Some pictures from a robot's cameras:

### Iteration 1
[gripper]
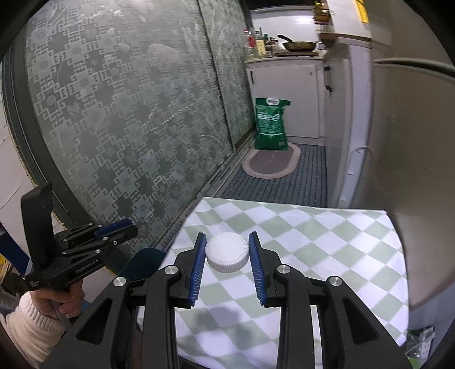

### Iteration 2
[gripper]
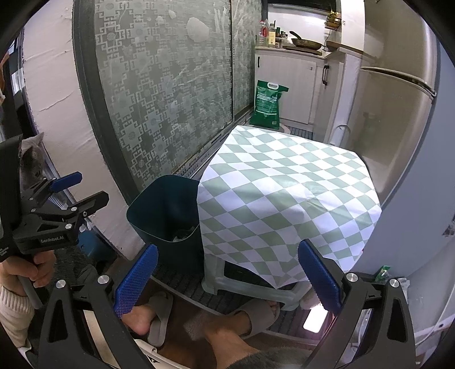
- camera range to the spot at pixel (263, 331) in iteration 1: 12 cm
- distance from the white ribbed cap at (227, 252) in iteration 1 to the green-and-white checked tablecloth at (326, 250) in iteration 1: 14 cm
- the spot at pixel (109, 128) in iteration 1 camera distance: 41 cm
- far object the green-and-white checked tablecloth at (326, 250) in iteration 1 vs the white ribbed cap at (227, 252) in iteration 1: The green-and-white checked tablecloth
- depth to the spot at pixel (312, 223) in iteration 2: 23 cm
